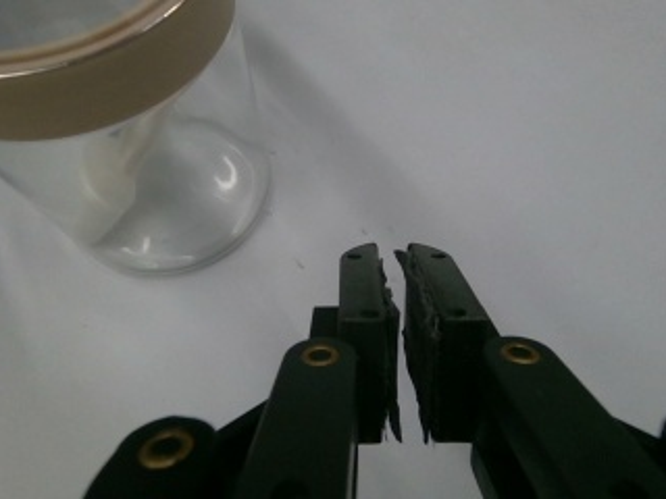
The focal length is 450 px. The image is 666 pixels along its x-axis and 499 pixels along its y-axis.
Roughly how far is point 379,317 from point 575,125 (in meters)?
0.169

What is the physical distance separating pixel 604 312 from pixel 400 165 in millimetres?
95

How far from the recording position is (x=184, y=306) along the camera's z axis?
0.161 m

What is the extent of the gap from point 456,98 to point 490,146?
1.16 inches

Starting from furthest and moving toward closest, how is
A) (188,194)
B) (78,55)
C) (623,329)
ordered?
(188,194), (623,329), (78,55)

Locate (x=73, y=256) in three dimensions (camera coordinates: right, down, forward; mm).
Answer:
(-95, 3, 170)

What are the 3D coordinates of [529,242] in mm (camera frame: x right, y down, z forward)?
(76, -3, 171)

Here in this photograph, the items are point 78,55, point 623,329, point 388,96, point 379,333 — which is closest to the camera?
point 379,333

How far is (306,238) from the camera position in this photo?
0.565 ft

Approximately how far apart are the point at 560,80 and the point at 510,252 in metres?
0.099

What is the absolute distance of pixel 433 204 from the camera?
178 mm

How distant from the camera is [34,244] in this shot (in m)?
0.172

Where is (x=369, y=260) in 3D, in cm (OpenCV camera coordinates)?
(0.8, 0.2, 9.6)

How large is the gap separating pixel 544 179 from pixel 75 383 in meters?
0.188

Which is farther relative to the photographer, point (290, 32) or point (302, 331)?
point (290, 32)

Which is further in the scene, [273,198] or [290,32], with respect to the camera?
[290,32]

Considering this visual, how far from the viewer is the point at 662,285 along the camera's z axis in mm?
162

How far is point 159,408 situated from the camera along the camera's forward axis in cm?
14.6

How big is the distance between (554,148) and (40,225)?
210 mm

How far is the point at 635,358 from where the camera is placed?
0.494 feet

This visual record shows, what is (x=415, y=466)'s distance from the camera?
137 mm

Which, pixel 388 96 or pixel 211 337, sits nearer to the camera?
pixel 211 337

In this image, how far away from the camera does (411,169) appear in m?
0.186
